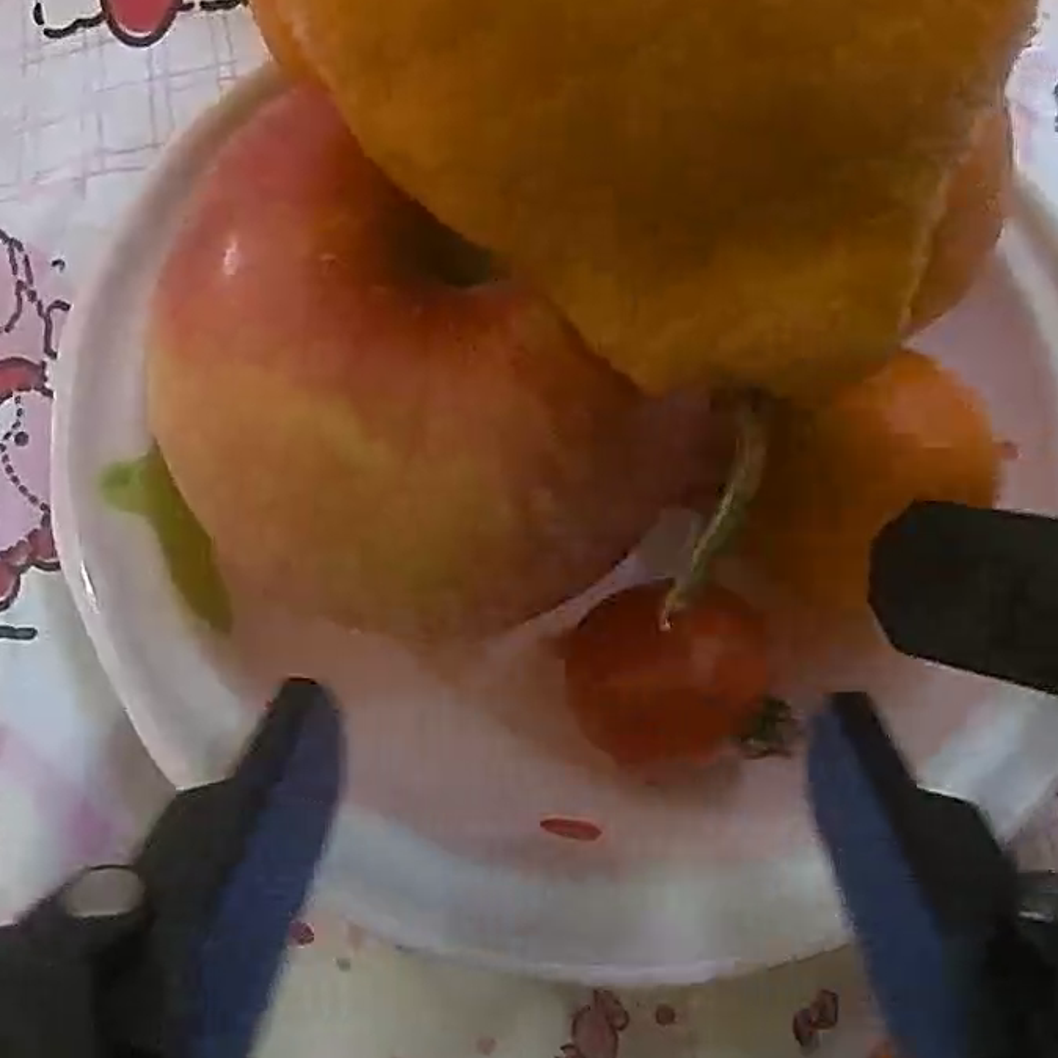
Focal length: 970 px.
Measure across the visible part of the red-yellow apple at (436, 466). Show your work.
Physical span ~ 7.0 cm
Edge pixels: (166, 256), (589, 585)
Span in the image = sqrt((589 - 166)**2 + (585 - 256)**2) = 536 px
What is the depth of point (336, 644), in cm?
15.3
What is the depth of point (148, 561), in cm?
14.5
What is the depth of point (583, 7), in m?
0.067
